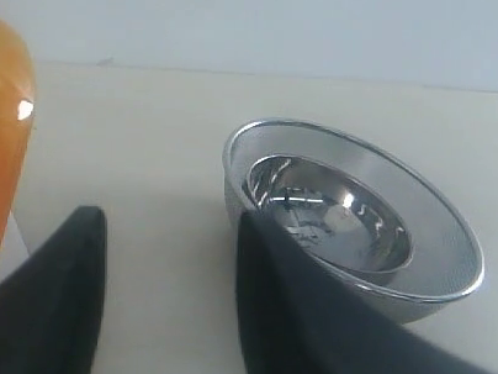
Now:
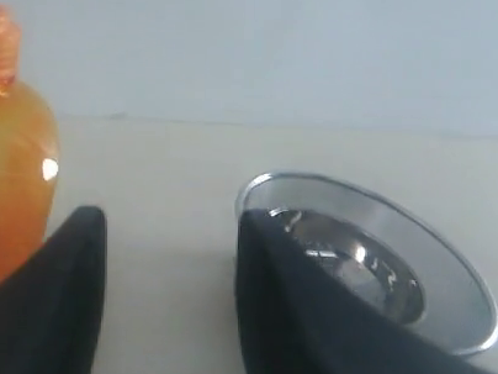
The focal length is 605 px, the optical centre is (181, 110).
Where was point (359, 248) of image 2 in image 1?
[347, 195]
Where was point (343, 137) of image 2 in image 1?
[334, 85]
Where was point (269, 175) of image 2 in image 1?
[257, 123]
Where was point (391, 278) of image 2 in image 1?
[378, 224]
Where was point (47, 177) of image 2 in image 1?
[22, 117]
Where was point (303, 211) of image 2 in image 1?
[292, 158]
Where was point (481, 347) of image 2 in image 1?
[465, 292]
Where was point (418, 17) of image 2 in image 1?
out of view
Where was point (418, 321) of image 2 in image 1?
[402, 266]
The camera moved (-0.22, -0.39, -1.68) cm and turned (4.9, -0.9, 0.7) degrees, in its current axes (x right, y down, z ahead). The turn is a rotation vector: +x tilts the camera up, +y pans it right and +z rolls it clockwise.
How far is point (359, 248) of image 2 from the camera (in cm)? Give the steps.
Same point in image 1: (347, 195)
Lens distortion: small
Without the rotation = (347, 195) rotated by (-4.9, 0.9, -0.7) degrees = (361, 247)
Parallax in x = 361 - 359 = 2 px, too small to triangulate
Estimated depth ≈ 53.9 cm
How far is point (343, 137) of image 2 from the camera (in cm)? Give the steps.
Same point in image 1: (334, 85)
Lens distortion: small
Without the rotation = (334, 85) rotated by (-4.9, 0.9, -0.7) degrees = (344, 135)
Parallax in y = 135 - 137 = -2 px, too small to triangulate
Estimated depth ≈ 92.1 cm
